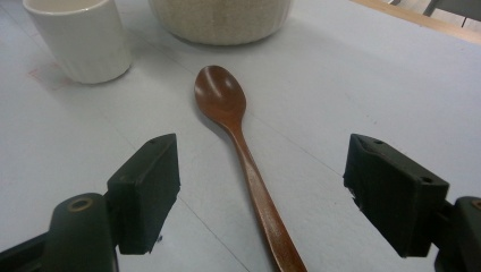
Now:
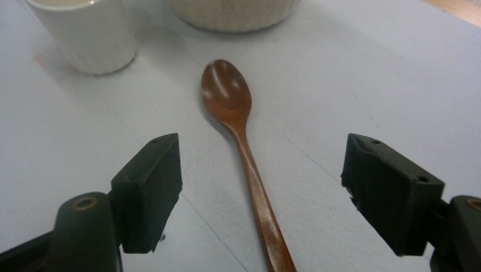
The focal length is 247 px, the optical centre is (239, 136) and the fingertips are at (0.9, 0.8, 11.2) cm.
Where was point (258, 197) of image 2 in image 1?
[258, 193]
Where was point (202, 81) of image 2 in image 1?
[196, 85]
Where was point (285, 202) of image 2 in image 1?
[287, 198]
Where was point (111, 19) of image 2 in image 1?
[106, 28]
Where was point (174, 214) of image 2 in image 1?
[170, 214]
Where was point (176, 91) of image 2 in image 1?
[170, 97]
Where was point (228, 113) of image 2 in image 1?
[223, 114]
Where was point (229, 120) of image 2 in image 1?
[225, 120]
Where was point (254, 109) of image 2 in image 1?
[249, 110]
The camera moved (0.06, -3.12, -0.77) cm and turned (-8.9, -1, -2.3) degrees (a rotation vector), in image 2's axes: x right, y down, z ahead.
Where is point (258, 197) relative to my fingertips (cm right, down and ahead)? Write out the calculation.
In image 1: (258, 193)
Lens distortion: small
Corrected for the turn = (258, 193) rotated by (8.9, 1, 2.3) degrees = (260, 155)
Shift in y = 155 - 197 = -42 px
Pixels from centre = 155 - 136 = 19 px
Depth = (focal length * move down - pixels from centre * move ahead) / shift = (247 * (-3.12) - 19 * (-0.77)) / (-42) = (-770.64 - (-14.63)) / (-42) = -756.01 / (-42) = 18.0 cm
Right of the camera = (x - centre x) * depth / focal length = (258 - 239) * 18.0 / 247 = 1.4 cm
Down from the camera = (y - centre y) * depth / focal length = (197 - 136) * 18.0 / 247 = 4.4 cm
Offset = (right, down, depth) - fingertips = (1.4, 4.4, 18.0) - (0.9, 0.8, 11.2) = (0.5, 3.6, 6.8) cm
Would closing now pinch that exact spot? no
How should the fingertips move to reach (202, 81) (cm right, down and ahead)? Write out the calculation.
In image 1: (196, 85)
Lens distortion: small
Corrected for the turn = (196, 85) rotated by (8.9, 1, 2.3) degrees = (202, 42)
Shift in y = 42 - 81 = -39 px
Pixels from centre = 42 - 136 = -94 px
Depth = (focal length * move down - pixels from centre * move ahead) / shift = (247 * (-3.12) - (-94) * (-0.77)) / (-39) = (-770.64 - 72.38) / (-39) = -843.02 / (-39) = 21.6 cm
Right of the camera = (x - centre x) * depth / focal length = (202 - 239) * 21.6 / 247 = -3.2 cm
Down from the camera = (y - centre y) * depth / focal length = (81 - 136) * 21.6 / 247 = -4.8 cm
Offset = (right, down, depth) - fingertips = (-3.2, -4.8, 21.6) - (0.9, 0.8, 11.2) = (-4.1, -5.6, 10.4) cm
Would closing now pinch that exact spot? no
